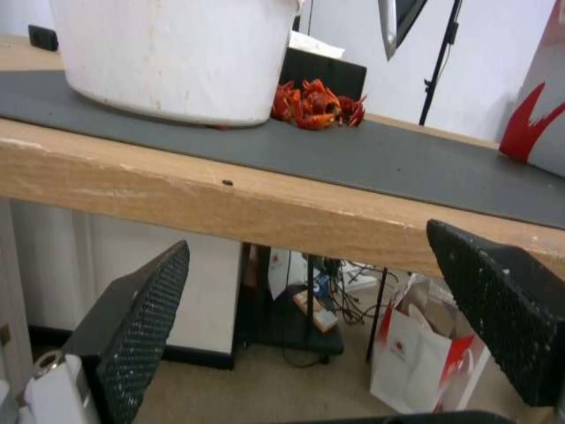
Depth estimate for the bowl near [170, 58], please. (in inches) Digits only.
7.6
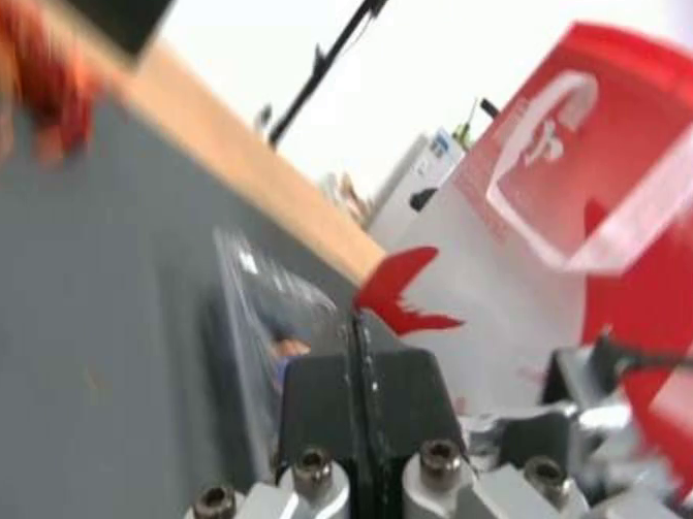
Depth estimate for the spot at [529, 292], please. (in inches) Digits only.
13.5
